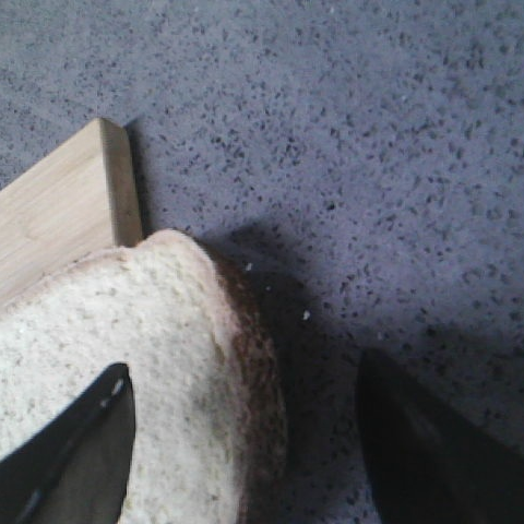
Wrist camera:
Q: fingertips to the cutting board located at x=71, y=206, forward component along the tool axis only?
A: 11.9 centimetres
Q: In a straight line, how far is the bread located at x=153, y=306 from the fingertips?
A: 5.3 centimetres
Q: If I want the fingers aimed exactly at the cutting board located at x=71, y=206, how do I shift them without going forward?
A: left: 7.4 centimetres and up: 0.8 centimetres
